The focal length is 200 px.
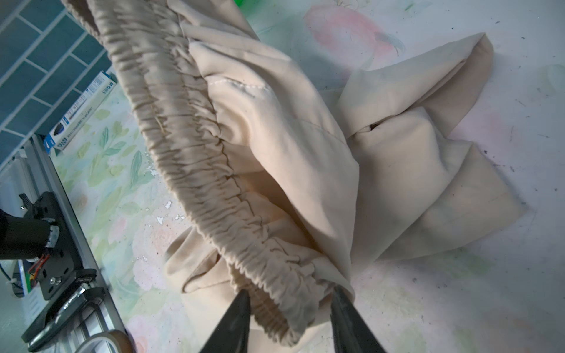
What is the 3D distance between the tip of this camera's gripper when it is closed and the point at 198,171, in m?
0.077

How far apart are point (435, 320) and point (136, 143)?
1.626ft

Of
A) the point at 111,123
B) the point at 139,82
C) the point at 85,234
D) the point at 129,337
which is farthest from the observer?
the point at 111,123

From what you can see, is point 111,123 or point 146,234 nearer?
point 146,234

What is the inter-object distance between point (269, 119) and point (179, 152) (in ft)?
0.174

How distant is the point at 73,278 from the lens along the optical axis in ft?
0.927

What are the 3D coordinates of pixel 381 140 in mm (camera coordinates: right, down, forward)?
(105, -44, 221)

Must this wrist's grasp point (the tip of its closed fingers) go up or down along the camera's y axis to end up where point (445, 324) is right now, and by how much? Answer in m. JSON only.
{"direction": "down", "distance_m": 0.070}

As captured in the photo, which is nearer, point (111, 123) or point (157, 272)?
point (157, 272)

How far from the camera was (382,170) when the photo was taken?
0.720 ft

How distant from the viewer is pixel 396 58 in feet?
0.895

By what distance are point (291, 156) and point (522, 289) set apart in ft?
0.766

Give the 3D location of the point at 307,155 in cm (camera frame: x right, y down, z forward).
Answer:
(1.3, -1.6, 12.5)

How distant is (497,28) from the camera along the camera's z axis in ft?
0.808

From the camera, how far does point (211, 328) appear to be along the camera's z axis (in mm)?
95

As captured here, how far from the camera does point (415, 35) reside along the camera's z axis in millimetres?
275

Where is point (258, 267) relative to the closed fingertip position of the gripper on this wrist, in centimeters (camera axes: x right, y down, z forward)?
(-1.3, -1.0, 0.6)

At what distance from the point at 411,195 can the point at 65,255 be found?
50.6cm

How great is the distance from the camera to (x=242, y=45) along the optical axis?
0.421 feet

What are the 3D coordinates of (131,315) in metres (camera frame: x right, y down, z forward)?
(-0.214, 0.170, 0.272)

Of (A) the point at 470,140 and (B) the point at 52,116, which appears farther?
(B) the point at 52,116

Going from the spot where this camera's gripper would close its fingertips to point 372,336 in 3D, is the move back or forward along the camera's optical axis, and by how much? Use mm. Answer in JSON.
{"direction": "back", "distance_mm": 29}

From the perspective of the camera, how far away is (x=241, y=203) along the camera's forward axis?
0.390 feet

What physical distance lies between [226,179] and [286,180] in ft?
0.120

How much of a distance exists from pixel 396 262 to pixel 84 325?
0.432m

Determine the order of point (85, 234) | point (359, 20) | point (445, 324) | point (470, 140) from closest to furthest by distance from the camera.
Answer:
point (445, 324) → point (470, 140) → point (359, 20) → point (85, 234)

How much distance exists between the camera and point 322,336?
20.5 cm
